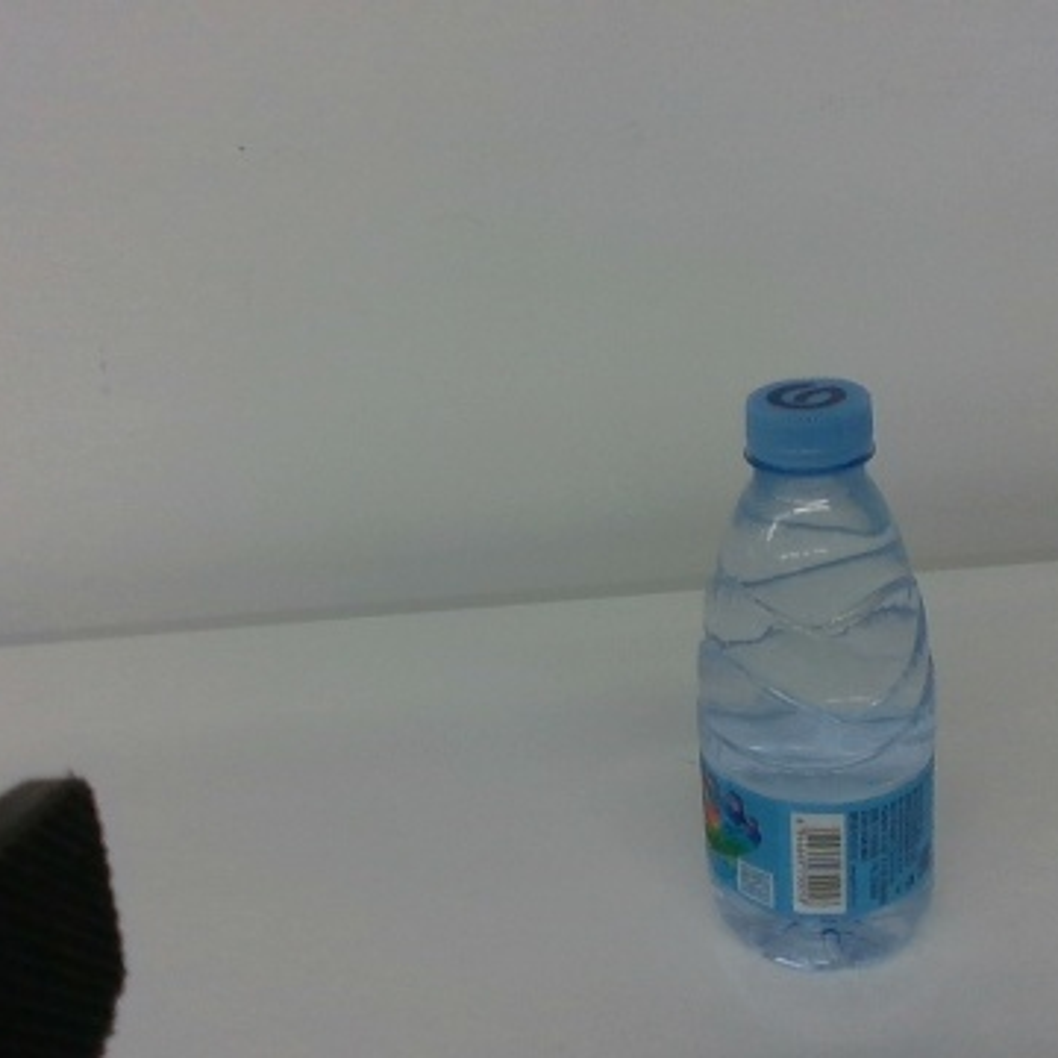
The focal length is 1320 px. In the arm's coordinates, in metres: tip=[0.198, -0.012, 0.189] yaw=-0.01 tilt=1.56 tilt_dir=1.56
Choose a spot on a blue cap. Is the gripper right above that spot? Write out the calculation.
Blue cap: pixel (809, 412)
Spot straight below the gripper: below the image
Gap right in the image ≈ 0.046 m
Gap up in the image ≈ 0.200 m
Image right, in the arm's axes = (cos(yaw), sin(yaw)) = (cos(-0.01), sin(-0.01)) = (1.000, -0.010)
Image up, in the arm's axes = (-sin(yaw), cos(yaw)) = (0.010, 1.000)
Move = gap right × image right + gap up × image up = 0.046 × (1.000, -0.010) + 0.200 × (0.010, 1.000) = (0.048, 0.200) m
Goal = tip + move = (0.198, -0.012) + (0.048, 0.200) = (0.246, 0.188) m
Length of the move = √(0.048² + 0.200²) = 0.206 m
Lined up (within 0.02 m)? 0.206 ≥ 0.02, so no
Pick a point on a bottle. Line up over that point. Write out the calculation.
Bottle: pixel (815, 686)
Spot straight below the gripper: below the image
Gap right in the image ≈ 0.047 m
Gap up in the image ≈ 0.196 m
Image right, in the arm's axes = (cos(yaw), sin(yaw)) = (cos(-0.01), sin(-0.01)) = (1.000, -0.010)
Image up, in the arm's axes = (-sin(yaw), cos(yaw)) = (0.010, 1.000)
Move = gap right × image right + gap up × image up = 0.047 × (1.000, -0.010) + 0.196 × (0.010, 1.000) = (0.049, 0.196) m
Goal = tip + move = (0.198, -0.012) + (0.049, 0.196) = (0.247, 0.184) m
Length of the move = √(0.049² + 0.196²) = 0.202 m
Already lined up (within 0.02 m)? 0.202 ≥ 0.02, so no
